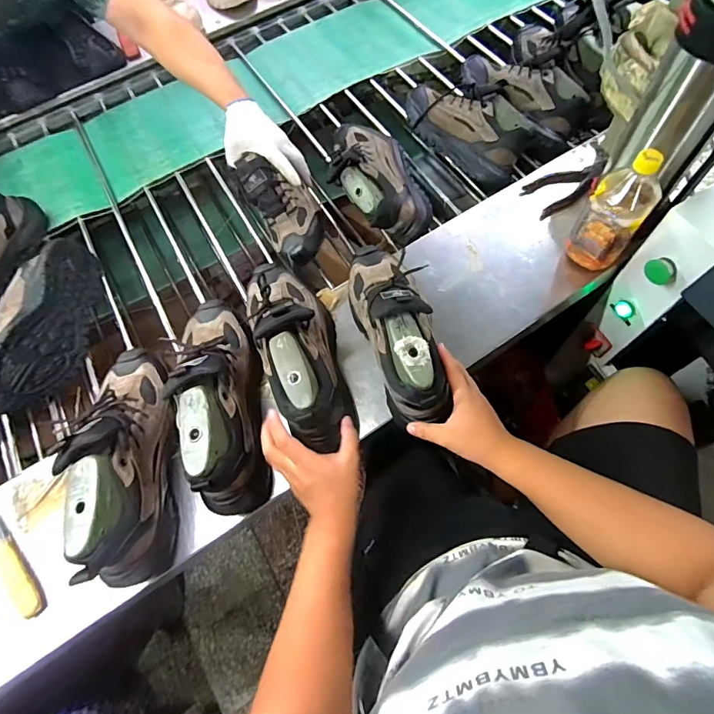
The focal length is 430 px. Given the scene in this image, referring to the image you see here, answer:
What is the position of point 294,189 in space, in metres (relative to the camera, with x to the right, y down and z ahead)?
(-0.113, -0.313, 0.778)

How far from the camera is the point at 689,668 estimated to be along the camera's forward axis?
24.7 cm

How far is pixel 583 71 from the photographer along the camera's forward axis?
2.599 feet

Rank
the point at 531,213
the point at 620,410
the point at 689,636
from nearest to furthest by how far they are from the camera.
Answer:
the point at 689,636
the point at 620,410
the point at 531,213

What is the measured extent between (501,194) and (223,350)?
0.579 metres

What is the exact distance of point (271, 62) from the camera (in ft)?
3.558

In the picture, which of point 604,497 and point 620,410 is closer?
point 604,497

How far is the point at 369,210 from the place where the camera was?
0.716m

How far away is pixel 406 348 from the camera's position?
0.517 meters

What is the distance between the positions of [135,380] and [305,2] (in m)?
1.192

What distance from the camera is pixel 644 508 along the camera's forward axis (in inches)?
16.25

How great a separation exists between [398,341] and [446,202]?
1.400 feet

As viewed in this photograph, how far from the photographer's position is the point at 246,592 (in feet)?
4.354

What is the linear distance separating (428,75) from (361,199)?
51.5 cm

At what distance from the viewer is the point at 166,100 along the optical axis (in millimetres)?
1056

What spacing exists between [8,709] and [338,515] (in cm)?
60.6

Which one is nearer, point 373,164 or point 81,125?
point 373,164

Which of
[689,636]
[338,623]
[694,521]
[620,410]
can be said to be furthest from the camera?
[620,410]

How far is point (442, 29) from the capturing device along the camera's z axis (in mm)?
1093

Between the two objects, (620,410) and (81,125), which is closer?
(620,410)

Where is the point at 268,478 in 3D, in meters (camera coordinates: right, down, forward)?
(-0.120, 0.165, 0.625)

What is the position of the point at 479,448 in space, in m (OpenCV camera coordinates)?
(0.151, 0.108, 0.523)

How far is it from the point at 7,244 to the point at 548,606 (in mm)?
1063
